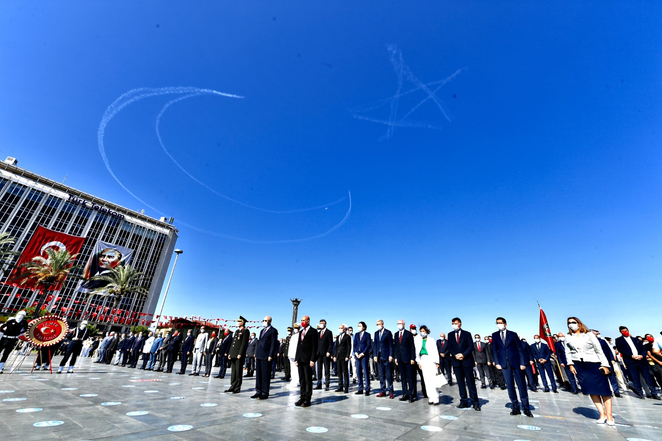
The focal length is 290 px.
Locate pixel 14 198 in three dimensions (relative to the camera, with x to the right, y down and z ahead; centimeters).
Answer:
(-6146, -422, 5572)

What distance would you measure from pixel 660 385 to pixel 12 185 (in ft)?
289

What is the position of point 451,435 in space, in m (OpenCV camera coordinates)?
(1.83, 3.25, 4.34)

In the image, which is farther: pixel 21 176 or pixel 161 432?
pixel 21 176

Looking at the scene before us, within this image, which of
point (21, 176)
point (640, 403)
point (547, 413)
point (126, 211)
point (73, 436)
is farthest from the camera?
point (126, 211)

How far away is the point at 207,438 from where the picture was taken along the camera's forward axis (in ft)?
12.1

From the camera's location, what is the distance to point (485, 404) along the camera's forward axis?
294 inches

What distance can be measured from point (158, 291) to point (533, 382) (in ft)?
257

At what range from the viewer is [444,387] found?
37.6 ft

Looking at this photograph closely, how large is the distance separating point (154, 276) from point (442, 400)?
76584 millimetres

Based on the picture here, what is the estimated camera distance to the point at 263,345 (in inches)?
291

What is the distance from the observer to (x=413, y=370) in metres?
8.04

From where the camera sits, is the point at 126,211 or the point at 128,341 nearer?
the point at 128,341

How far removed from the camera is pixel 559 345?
37.3 feet

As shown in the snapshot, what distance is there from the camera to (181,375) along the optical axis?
42.0ft

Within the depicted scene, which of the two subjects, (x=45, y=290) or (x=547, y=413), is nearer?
(x=547, y=413)

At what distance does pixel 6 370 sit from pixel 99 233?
6532 cm

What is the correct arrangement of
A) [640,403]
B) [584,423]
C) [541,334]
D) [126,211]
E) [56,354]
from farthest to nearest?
[126,211] → [56,354] → [541,334] → [640,403] → [584,423]

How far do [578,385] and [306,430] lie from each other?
1541 cm

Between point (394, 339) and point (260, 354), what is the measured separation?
3.95 m

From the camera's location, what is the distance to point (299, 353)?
724 centimetres

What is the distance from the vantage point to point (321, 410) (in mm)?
6031

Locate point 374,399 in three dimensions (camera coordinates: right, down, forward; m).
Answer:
(1.18, 4.90, 7.83)
